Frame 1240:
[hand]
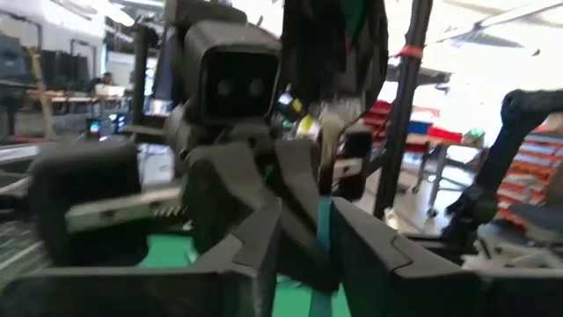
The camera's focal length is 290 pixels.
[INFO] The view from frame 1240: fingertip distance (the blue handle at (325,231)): 0.01 meters
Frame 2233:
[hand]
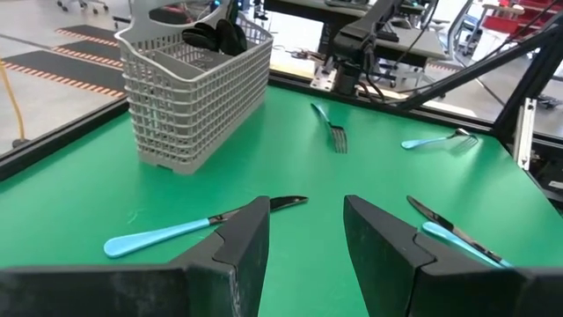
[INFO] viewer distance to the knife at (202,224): 0.32 meters
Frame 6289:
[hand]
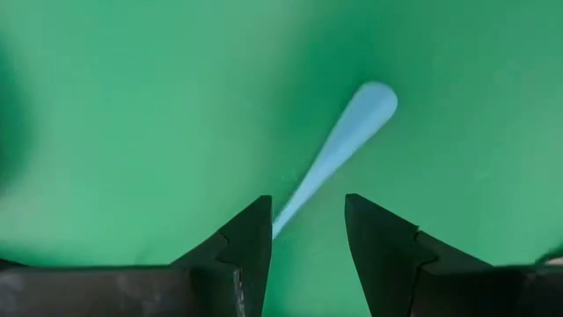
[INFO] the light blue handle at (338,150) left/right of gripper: Right
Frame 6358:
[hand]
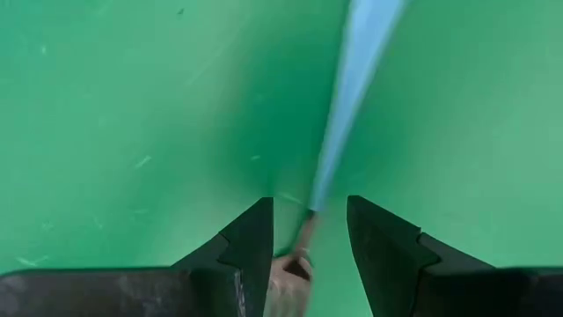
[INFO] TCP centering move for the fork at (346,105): Right by 0.01 meters, up by 0.04 meters
